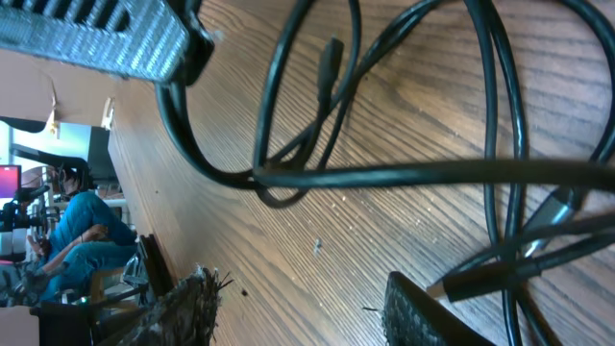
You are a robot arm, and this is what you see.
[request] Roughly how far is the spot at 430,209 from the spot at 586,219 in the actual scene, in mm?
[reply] 62 mm
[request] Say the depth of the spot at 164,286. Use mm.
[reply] 432 mm
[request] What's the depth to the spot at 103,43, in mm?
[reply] 76 mm
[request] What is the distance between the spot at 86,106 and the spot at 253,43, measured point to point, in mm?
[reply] 652 mm
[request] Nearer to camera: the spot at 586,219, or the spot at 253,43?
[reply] the spot at 586,219
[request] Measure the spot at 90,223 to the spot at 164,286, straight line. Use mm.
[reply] 2089 mm
